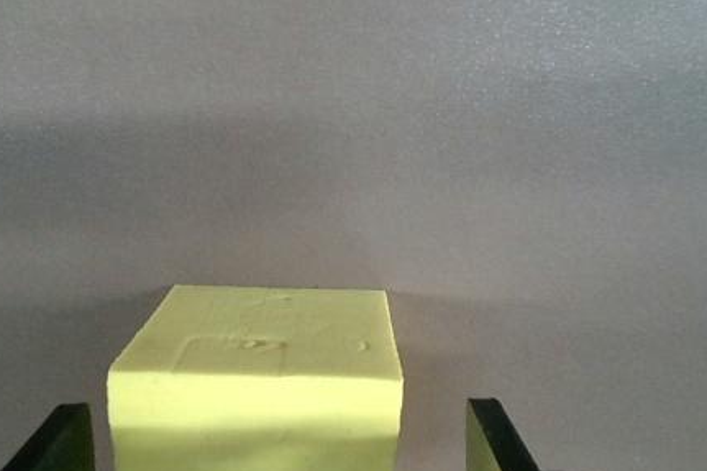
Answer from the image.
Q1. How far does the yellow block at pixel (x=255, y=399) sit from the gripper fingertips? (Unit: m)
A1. about 0.040 meters

